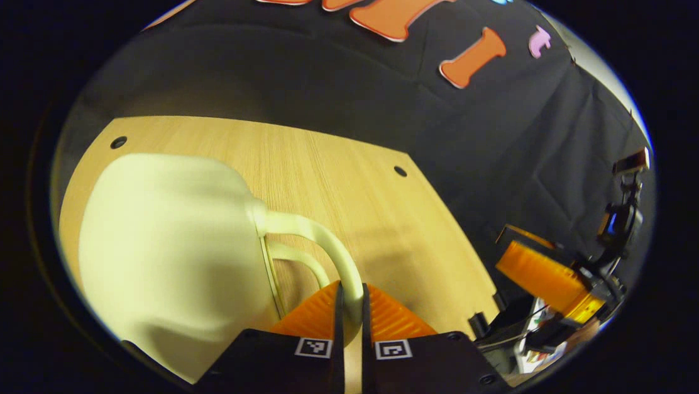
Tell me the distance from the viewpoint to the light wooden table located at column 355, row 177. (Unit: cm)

Estimated at 58.2 centimeters.

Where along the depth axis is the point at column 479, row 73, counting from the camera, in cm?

The camera is 41.7 centimeters from the point at column 479, row 73.

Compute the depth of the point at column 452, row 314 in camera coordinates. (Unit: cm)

That's 37.1 centimeters.

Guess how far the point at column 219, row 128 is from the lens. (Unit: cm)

Roughly 47.5 centimeters.

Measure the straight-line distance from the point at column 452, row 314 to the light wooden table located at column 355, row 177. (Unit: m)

It's about 0.516 meters.

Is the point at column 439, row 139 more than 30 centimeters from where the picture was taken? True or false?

True

